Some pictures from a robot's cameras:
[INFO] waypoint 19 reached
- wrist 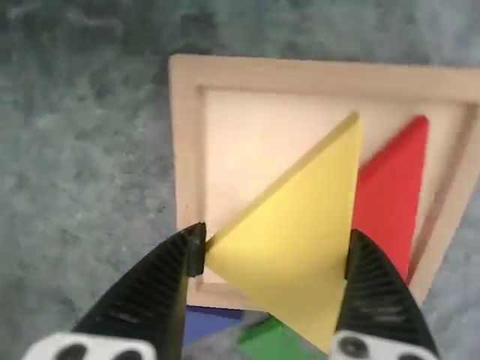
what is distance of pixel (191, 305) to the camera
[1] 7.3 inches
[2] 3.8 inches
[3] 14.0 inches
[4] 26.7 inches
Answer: 1
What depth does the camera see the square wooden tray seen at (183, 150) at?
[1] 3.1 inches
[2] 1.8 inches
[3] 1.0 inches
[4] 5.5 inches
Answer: 4
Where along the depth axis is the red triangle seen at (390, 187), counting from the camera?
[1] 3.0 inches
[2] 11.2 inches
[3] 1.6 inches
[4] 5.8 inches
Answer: 4
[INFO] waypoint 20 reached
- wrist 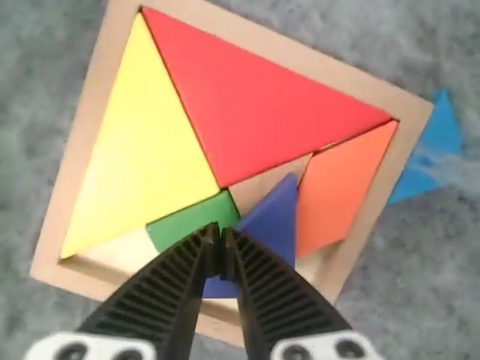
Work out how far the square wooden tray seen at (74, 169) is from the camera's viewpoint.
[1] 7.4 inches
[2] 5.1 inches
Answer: 2
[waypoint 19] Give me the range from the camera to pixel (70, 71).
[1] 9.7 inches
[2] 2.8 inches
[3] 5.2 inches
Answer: 3
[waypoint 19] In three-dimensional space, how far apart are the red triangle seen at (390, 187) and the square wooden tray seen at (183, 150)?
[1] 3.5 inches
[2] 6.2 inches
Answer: 1
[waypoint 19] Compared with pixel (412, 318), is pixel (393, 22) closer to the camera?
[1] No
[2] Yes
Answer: 1
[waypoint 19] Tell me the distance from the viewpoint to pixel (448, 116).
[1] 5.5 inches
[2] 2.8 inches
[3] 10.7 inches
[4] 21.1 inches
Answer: 1
